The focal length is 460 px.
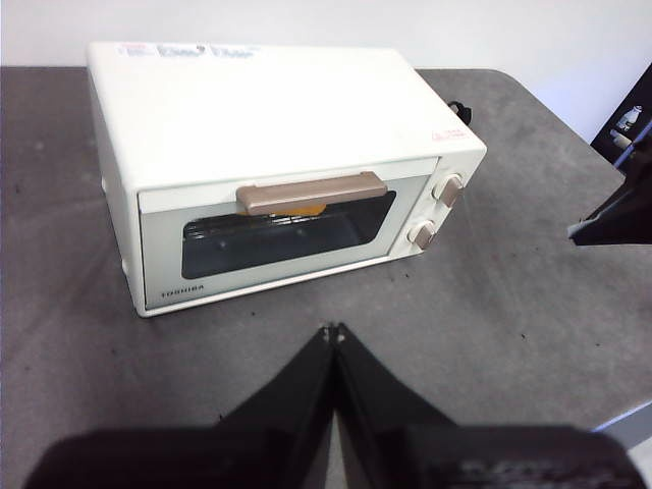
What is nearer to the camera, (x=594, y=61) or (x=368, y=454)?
(x=368, y=454)

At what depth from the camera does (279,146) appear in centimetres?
40.4

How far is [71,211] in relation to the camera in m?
0.553

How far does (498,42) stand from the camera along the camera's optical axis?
3.598ft

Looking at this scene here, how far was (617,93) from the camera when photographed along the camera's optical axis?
1.505m

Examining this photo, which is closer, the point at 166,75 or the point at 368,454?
the point at 368,454

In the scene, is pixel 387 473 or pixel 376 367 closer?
pixel 387 473

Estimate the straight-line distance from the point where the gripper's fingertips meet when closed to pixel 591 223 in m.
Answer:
0.307

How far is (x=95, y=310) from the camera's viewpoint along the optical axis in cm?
47.9

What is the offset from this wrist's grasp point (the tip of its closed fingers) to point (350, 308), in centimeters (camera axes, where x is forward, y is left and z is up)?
(44.0, -2.0, -4.7)

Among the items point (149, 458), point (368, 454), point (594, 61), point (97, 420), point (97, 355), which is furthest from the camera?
point (594, 61)

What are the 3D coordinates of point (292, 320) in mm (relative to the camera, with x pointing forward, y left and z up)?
(531, 47, -87)

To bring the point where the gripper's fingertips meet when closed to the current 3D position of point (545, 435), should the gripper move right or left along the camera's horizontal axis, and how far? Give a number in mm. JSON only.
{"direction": "right", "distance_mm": 24}

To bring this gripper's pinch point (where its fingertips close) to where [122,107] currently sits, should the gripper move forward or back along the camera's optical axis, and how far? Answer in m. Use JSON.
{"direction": "forward", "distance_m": 0.261}

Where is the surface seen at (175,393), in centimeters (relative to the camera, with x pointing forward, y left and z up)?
(44.4, 15.1, -14.2)

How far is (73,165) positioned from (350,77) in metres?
0.374

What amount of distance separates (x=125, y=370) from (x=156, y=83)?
27.1 centimetres

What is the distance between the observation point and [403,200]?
19.75 inches

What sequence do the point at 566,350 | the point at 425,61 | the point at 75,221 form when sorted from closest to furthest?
1. the point at 75,221
2. the point at 566,350
3. the point at 425,61

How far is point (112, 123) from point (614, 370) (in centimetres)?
64.5

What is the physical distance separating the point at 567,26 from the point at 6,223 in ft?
4.144

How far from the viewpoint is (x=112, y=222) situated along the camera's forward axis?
55.5 centimetres

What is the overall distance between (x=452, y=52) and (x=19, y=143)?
2.862ft

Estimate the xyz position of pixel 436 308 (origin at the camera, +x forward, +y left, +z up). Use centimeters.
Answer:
(59.7, -13.3, -8.1)

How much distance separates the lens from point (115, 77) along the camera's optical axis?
408mm

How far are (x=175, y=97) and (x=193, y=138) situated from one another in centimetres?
5.8

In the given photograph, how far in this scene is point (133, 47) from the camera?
447mm
